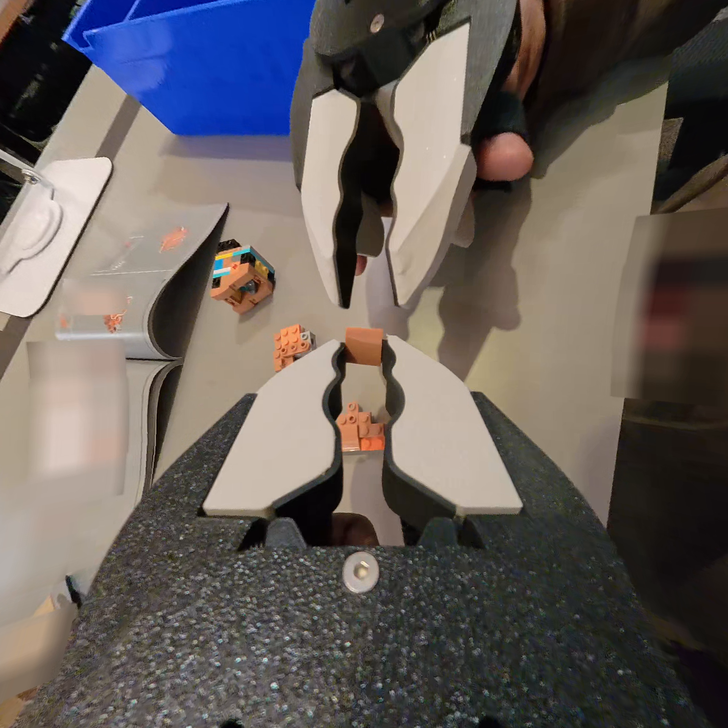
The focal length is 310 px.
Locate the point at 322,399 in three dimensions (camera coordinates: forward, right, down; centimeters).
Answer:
(9.2, -1.2, 1.1)

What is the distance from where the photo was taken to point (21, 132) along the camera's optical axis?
142.7 centimetres

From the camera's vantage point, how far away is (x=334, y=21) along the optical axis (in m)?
0.127

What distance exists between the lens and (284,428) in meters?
0.082

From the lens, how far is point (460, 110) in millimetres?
101

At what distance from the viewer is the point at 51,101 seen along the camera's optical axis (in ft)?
4.836

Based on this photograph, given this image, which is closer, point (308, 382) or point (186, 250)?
point (308, 382)

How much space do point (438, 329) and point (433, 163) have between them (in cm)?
11.5

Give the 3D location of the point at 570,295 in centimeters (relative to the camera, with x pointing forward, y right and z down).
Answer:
(18.7, 12.6, -4.2)

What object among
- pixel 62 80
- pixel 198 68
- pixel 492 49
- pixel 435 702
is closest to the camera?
pixel 435 702

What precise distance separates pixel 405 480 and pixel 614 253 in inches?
8.14

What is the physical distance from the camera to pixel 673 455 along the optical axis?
0.521 feet

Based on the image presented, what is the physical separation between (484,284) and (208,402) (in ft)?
0.750

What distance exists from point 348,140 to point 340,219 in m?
0.031

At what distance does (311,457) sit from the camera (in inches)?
2.93

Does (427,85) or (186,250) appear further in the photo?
(186,250)

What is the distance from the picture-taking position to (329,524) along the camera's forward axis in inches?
7.47

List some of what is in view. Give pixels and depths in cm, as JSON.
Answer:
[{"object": "open instruction booklet", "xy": [157, 283], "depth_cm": 25.2}, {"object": "small brown curved brick", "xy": [363, 350], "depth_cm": 13.3}, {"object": "grey table", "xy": [512, 315], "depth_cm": 19.4}, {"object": "blue bin", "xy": [204, 71], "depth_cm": 25.9}, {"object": "small orange sub-assembly", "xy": [360, 427], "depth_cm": 19.5}, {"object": "multi-coloured block build", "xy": [241, 275], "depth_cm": 22.9}]
